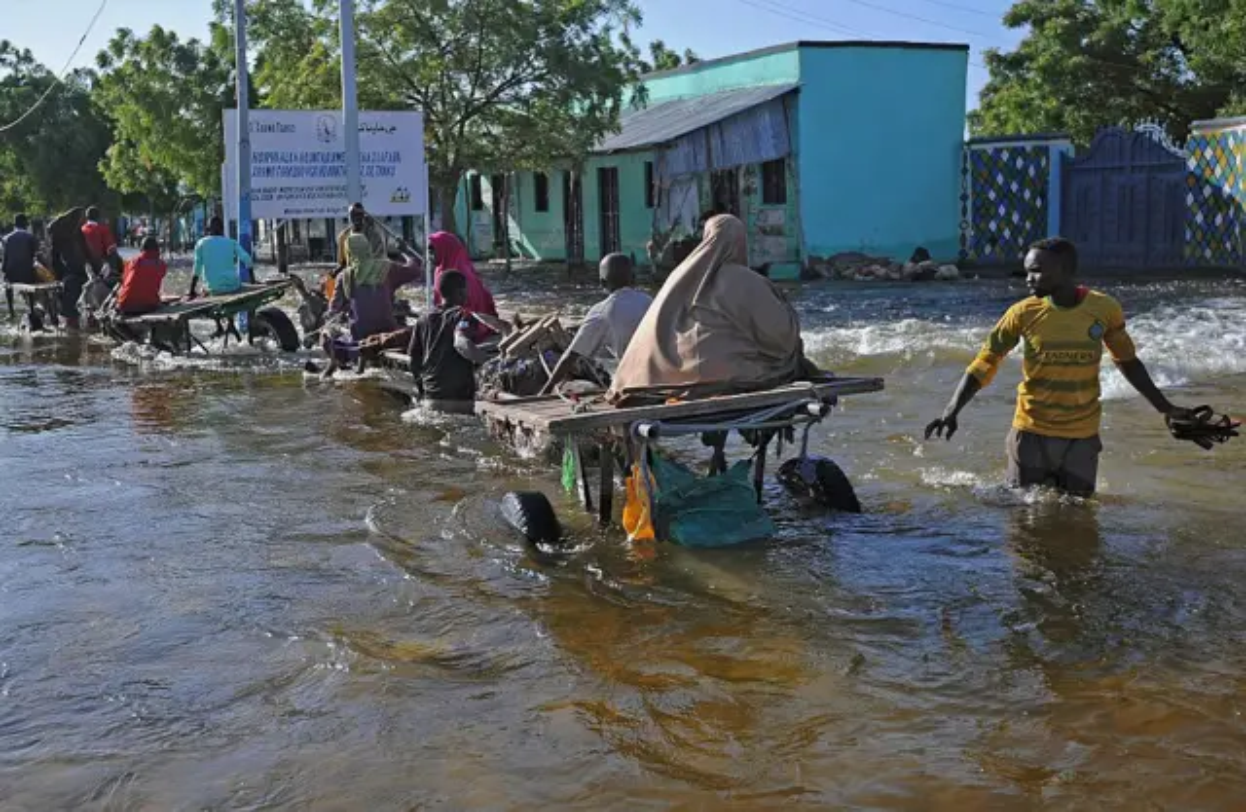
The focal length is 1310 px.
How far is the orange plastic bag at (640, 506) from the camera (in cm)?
653.5
